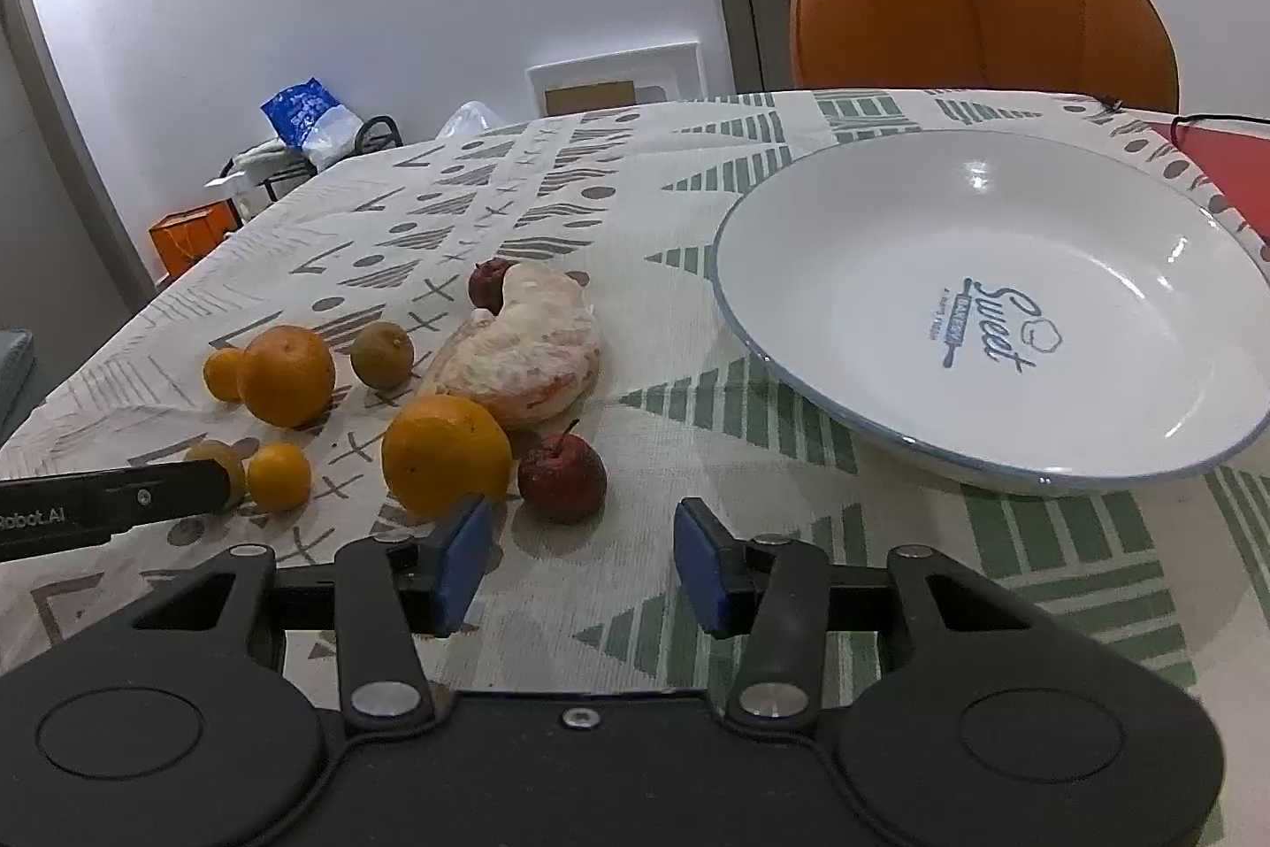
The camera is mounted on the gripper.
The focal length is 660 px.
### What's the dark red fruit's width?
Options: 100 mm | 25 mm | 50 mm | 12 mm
25 mm

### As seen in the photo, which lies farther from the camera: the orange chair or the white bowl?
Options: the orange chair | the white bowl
the orange chair

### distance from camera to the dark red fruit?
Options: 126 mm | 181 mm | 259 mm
181 mm

